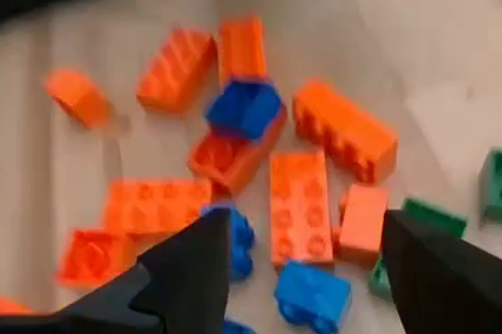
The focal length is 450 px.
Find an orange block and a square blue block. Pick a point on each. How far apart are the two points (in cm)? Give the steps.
Orange block: at (333, 124), depth ~ 24.3 cm
Square blue block: at (242, 112), depth ~ 24.7 cm
Difference across the image ~ 5.0 cm
Depth difference = 24.7 - 24.3 = 0.4 cm
Straight-line distance = sqrt(difference across the image**2 + depth difference**2) = sqrt(5.0**2 + 0.4**2) = 5.0 cm
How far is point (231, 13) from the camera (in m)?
0.353
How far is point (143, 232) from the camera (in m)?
0.247
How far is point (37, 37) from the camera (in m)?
0.381
